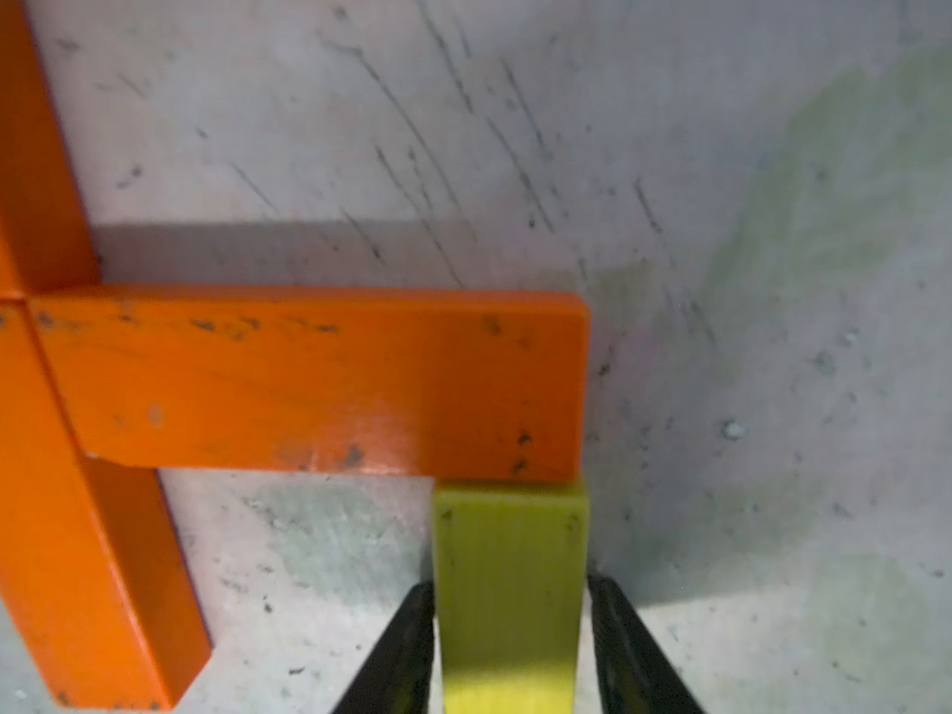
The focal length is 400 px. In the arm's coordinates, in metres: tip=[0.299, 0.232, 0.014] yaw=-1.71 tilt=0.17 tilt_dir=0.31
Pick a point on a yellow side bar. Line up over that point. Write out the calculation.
Yellow side bar: at (510, 544)
Going straight down, the gripper lands at: (505, 599)
Error right in the picture ≈ 0.002 m
Error up in the picture ≈ 0.028 m
Picture right, in the arm's axes = (cos(yaw), sin(yaw)) = (cos(-1.71), sin(-1.71)) = (-0.139, -0.990)
Picture up, in the arm's axes = (-sin(yaw), cos(yaw)) = (0.990, -0.139)
Move = error right × picture right + error up × picture up = 0.002 × (-0.139, -0.990) + 0.028 × (0.990, -0.139) = (0.027, -0.006) m
Goal = tip + move = (0.299, 0.232) + (0.027, -0.006) = (0.326, 0.226) m
Length of the move = √(0.027² + (-0.006)²) = 0.028 m
Already lined up (within 0.02 m)? 0.028 ≥ 0.02, so no
